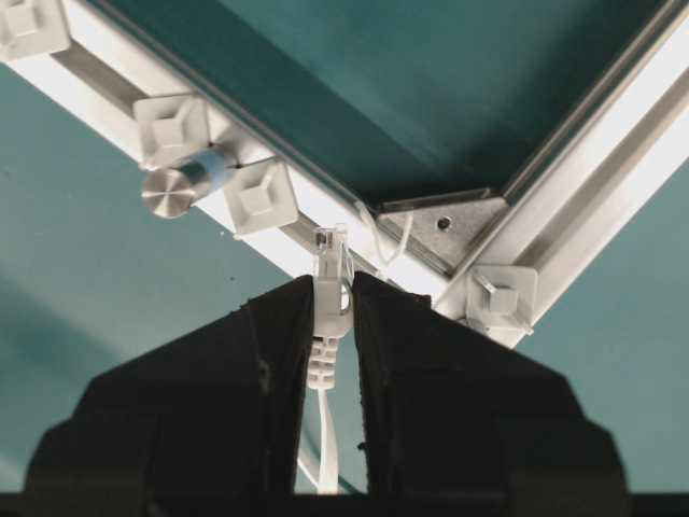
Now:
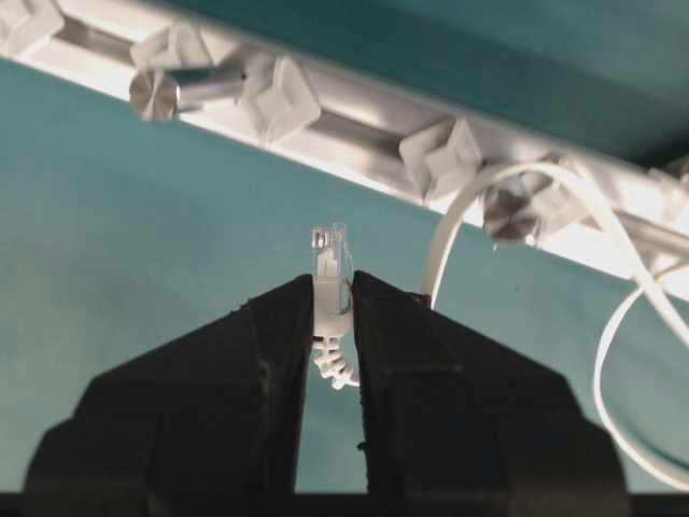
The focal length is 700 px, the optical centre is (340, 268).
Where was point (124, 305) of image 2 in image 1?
out of view
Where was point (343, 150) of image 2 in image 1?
[82, 92]
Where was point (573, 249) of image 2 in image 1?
[272, 253]
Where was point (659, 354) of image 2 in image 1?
[342, 374]
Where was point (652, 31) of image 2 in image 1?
[404, 83]
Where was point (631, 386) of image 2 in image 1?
[311, 396]
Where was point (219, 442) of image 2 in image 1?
on the gripper
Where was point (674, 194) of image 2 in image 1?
[367, 230]
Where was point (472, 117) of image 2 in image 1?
[209, 102]
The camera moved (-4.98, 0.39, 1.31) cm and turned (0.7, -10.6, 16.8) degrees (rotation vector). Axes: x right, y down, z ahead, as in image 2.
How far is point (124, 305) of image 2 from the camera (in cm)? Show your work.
Match in image 1: out of view, so can't triangulate
Depth: about 26.6 cm
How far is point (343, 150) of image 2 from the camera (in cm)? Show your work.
Match in image 1: (82, 92)
Lens distortion: small
With the camera's turn undone = (82, 92) rotated by (-0.7, 10.6, -16.8) degrees = (184, 169)
Parallax in x = 184 - 343 = -159 px
Pixels from centre = 184 - 340 = -156 px
Depth = (focal length * move right - pixels from centre * move ahead) / parallax = (700 * (-4.98) - (-156) * 1.31) / (-159) = (-3486 - (-204.36)) / (-159) = -3281.64 / (-159) = 20.6 cm
